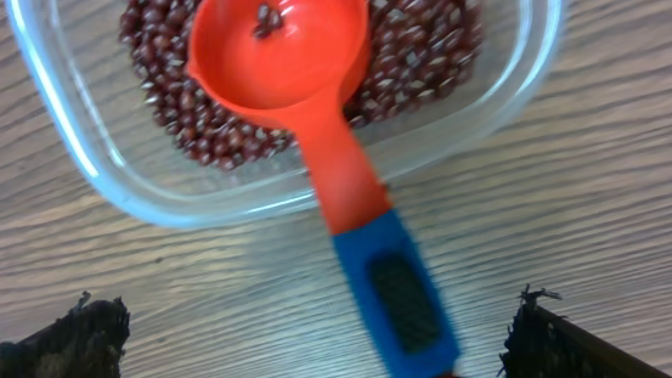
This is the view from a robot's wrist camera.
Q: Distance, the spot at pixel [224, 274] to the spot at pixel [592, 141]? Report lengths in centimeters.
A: 19.5 centimeters
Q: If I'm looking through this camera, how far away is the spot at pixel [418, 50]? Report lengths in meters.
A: 0.149 meters
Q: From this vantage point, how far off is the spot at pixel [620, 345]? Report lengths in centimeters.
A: 20.9 centimeters
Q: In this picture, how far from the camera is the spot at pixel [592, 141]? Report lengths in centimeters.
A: 18.5 centimeters
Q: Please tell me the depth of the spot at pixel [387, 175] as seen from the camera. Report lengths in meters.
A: 0.129 meters
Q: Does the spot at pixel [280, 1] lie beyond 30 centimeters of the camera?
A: No
